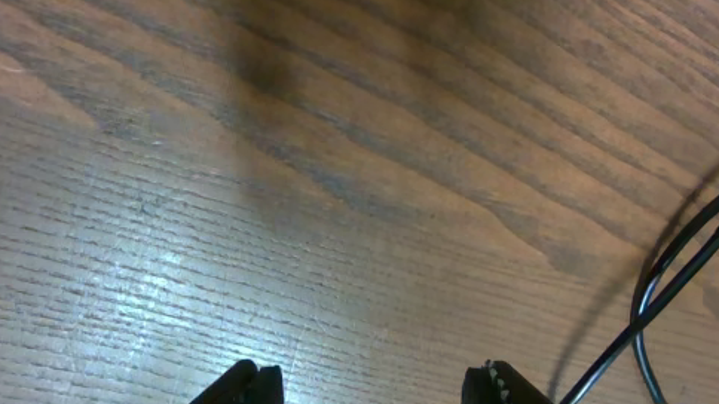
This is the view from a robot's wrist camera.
> Which of these two is further from the camera: the spot at pixel (229, 80), the spot at pixel (480, 187)?
the spot at pixel (480, 187)
> Is the spot at pixel (17, 113) nearer than 30 cm to the camera or not? Reply YES or NO.
YES
> I want to know how far the spot at pixel (398, 271) is from the camera. Use centimetres.
17.3 cm
> Give me the range from the camera to the spot at pixel (265, 277). Use centimetres.
16.4 cm
> Between the spot at pixel (265, 277) and the spot at pixel (195, 52), what's the distance? Use centimetres.
7.4 cm
> How far does the camera sit from the spot at pixel (195, 52)? Use centimetres.
14.5 cm
